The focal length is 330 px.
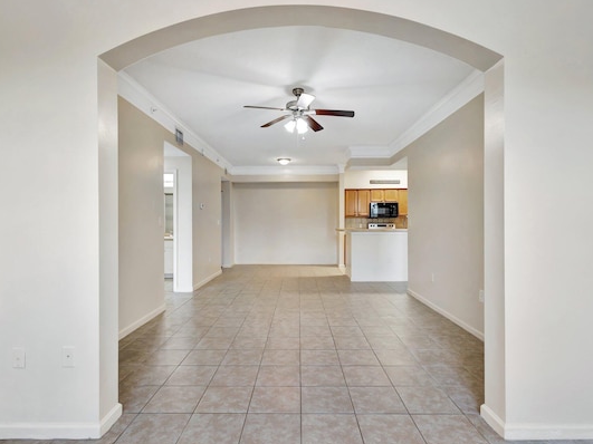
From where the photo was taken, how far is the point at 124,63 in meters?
1.94

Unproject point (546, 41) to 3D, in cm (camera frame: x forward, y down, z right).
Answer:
(177, -98, 136)

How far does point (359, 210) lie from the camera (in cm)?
818

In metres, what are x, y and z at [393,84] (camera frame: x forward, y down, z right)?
(3.35, -1.42, 1.00)

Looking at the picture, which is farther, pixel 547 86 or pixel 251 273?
pixel 251 273

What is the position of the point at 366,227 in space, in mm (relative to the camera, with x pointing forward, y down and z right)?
(8652, 137, 1881)

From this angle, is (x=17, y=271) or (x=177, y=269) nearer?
(x=17, y=271)

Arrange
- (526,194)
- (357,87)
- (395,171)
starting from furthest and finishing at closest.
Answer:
(395,171), (357,87), (526,194)

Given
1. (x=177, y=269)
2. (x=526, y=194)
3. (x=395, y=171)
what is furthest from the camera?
(x=395, y=171)

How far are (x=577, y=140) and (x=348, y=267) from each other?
17.2 feet

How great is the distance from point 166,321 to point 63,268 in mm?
2222

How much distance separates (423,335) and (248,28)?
3132mm

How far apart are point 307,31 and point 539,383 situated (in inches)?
106

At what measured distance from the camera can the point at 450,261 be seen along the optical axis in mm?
3779

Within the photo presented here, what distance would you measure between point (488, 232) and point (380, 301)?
9.99 ft

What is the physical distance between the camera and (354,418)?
1915 millimetres

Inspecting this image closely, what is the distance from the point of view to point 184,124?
4718 mm

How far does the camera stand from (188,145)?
5.06 meters

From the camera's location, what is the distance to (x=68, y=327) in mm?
1778

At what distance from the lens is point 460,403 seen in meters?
2.08

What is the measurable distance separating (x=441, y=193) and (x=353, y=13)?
9.23 feet

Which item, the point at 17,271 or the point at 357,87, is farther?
the point at 357,87

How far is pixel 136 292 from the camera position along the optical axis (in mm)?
3574
